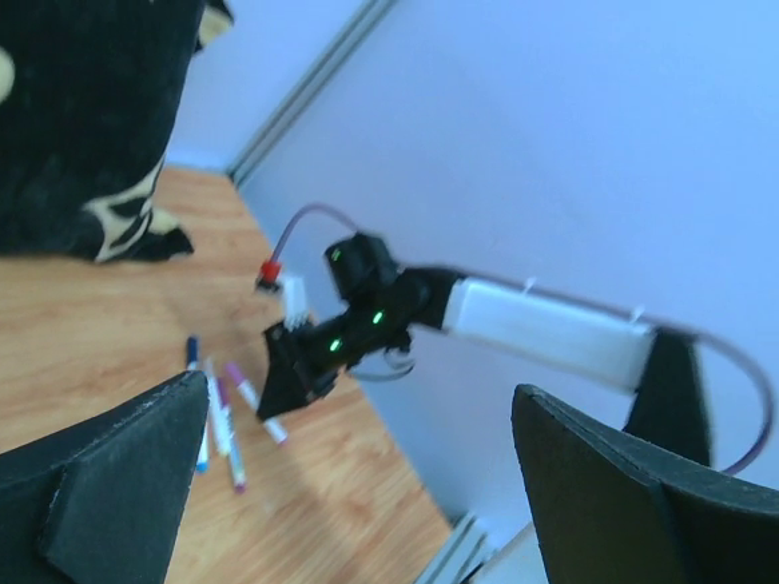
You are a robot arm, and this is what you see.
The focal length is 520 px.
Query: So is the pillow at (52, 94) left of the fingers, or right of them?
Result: left
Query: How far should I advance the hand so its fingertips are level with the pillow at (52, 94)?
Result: 31.4 cm
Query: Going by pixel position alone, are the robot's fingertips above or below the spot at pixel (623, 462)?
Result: above
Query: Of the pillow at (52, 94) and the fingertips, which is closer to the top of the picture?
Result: the pillow at (52, 94)
